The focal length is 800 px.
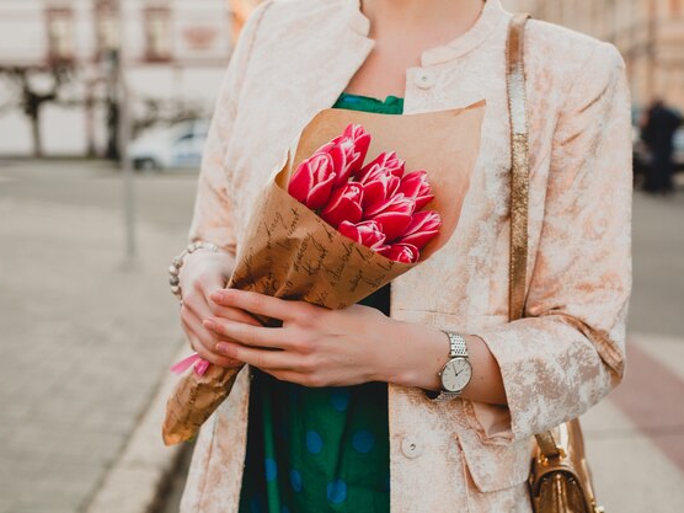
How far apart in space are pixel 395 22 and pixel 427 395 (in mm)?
638

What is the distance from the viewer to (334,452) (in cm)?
126

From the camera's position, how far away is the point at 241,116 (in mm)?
1357

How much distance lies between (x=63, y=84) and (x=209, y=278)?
36.9 meters

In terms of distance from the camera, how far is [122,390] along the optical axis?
4707 mm

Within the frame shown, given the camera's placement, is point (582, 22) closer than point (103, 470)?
No

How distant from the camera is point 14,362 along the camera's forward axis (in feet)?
17.0

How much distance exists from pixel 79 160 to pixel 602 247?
3291 cm

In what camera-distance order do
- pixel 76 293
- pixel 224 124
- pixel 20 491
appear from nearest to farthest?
pixel 224 124, pixel 20 491, pixel 76 293

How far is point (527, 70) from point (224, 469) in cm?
80

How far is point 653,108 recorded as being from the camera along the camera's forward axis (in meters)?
15.8

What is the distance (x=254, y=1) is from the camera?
36.4m

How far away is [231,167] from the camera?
1.36 meters

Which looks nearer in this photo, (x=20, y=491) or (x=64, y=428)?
(x=20, y=491)

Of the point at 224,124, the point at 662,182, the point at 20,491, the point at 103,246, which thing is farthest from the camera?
the point at 662,182

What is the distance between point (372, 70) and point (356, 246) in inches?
22.1

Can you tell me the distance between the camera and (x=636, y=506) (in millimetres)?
3387

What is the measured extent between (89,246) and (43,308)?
11.2ft

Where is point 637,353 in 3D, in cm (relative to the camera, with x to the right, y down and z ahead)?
(204, 67, 546)

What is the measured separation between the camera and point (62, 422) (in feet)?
13.8

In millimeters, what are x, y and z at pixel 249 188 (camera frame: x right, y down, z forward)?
(-151, -110, 1303)

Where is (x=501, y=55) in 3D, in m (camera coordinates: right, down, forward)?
(0.25, -0.32, 1.25)

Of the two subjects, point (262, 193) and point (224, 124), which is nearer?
point (262, 193)
